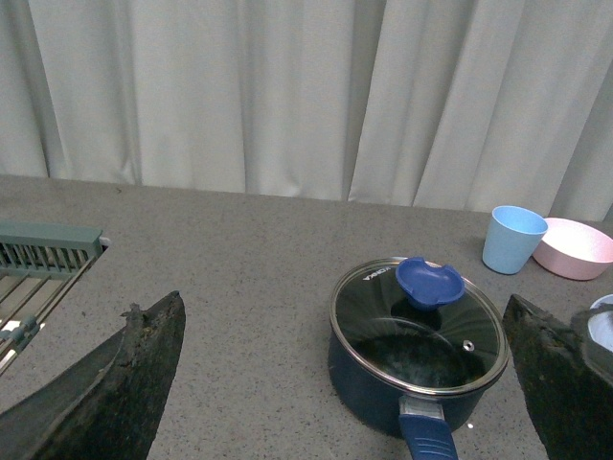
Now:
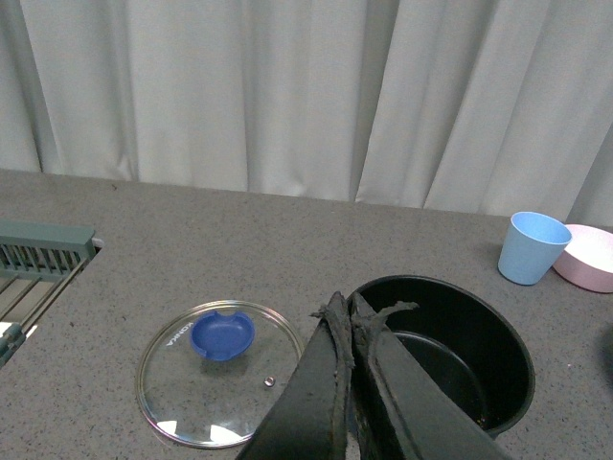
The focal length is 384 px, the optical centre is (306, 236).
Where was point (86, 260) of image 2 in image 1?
[94, 257]
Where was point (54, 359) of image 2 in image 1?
[68, 345]
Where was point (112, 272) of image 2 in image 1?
[119, 267]
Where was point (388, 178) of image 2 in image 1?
[378, 178]
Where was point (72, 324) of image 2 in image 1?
[84, 313]
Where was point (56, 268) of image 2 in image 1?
[64, 267]
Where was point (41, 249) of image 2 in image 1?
[51, 248]
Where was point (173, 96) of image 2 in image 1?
[174, 103]
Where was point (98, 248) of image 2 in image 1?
[105, 247]
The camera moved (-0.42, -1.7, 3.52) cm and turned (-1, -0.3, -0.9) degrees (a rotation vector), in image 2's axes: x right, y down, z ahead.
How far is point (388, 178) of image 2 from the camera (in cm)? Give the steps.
Same point in image 1: (378, 178)
Lens distortion: small
With the camera's turn undone = (378, 178) rotated by (1, 0.3, 0.9) degrees = (381, 172)
Disparity in x = 381 - 388 = -7 px, too small to triangulate
Depth by eye ≈ 66.7 cm
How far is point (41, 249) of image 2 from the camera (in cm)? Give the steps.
Same point in image 1: (51, 248)
Lens distortion: small
With the camera's turn undone = (51, 248) rotated by (1, 0.3, 0.9) degrees = (54, 237)
Disparity in x = 54 - 41 = 13 px
Pixels from centre = 54 - 306 = -252 px
Depth = (focal length × move right - pixels from centre × move ahead) / disparity = (384 × (-0.42) - (-252) × 3.52) / 13 = (-161.28 - (-887.04)) / 13 = 725.76 / 13 = 55.8 cm
